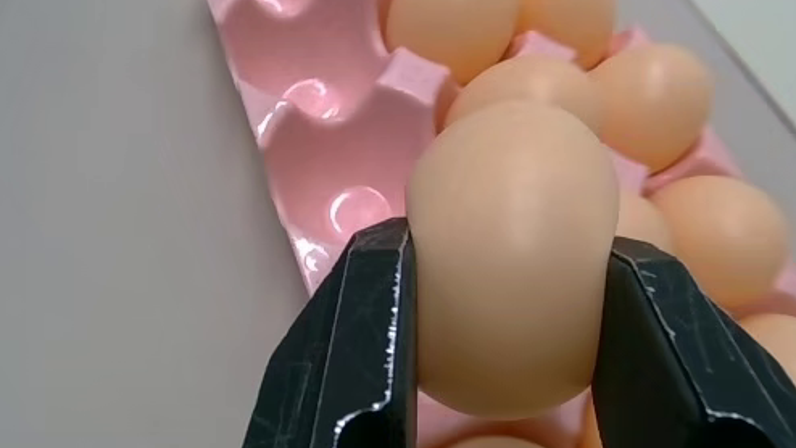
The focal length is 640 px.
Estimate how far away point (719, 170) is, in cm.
20.1
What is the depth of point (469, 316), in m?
0.081
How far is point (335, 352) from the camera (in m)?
0.064
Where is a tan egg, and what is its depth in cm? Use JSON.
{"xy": [513, 190], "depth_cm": 8.4}
